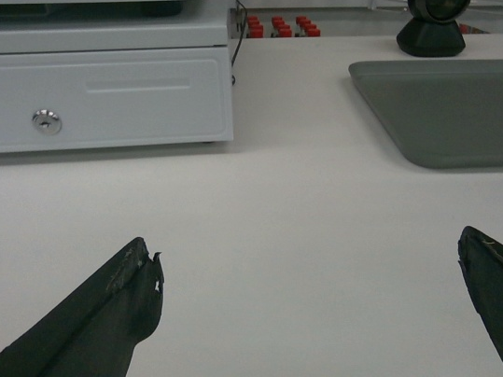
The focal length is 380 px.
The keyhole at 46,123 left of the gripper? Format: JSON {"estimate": true}
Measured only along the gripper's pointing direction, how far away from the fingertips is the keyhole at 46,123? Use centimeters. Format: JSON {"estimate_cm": 19.4}
